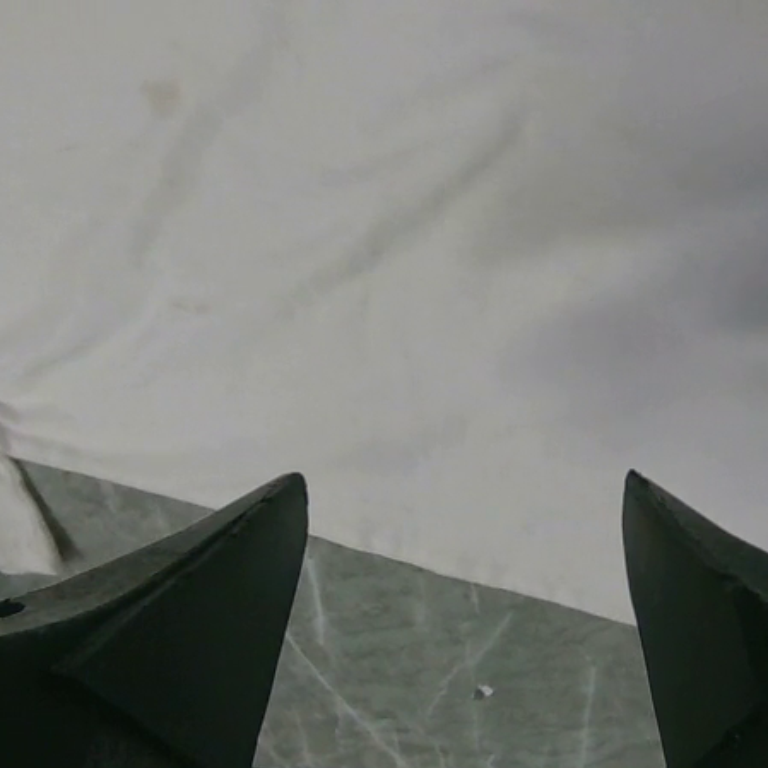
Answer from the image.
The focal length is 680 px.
> my fingertips and the cloth at pixel (459, 260): how far apart (cm)? Tell me briefly.
Roughly 7.9 cm.
